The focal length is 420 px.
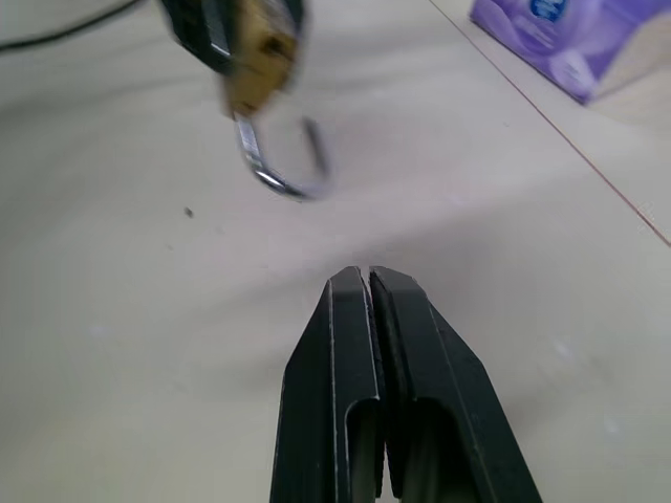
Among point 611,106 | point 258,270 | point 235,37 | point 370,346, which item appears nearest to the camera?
point 370,346

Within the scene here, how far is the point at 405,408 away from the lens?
0.198 ft

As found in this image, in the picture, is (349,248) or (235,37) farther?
(349,248)

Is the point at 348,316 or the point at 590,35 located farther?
the point at 590,35

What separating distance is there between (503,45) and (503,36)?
0.011m

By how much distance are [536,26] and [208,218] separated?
250 millimetres

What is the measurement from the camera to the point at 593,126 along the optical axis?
268 millimetres

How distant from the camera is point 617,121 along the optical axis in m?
0.272

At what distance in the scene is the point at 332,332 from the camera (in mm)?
70

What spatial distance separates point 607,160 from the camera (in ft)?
0.829

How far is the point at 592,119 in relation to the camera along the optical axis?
27.1cm

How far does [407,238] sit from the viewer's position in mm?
210

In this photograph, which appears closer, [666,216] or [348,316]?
[348,316]

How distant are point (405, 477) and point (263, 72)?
9.4 centimetres

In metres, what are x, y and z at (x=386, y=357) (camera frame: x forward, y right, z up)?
(0.068, 0.009, -0.018)

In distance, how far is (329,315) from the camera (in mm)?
74

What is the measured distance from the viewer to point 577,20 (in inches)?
9.90

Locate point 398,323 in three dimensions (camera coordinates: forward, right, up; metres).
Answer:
(0.070, 0.012, -0.012)

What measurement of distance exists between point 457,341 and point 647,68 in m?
0.349

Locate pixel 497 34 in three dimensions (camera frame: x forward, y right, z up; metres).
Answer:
(0.301, 0.123, 0.160)

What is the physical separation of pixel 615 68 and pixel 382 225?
0.635 ft

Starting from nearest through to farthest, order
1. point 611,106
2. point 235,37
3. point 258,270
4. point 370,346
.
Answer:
1. point 370,346
2. point 235,37
3. point 258,270
4. point 611,106

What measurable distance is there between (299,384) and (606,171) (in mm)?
261
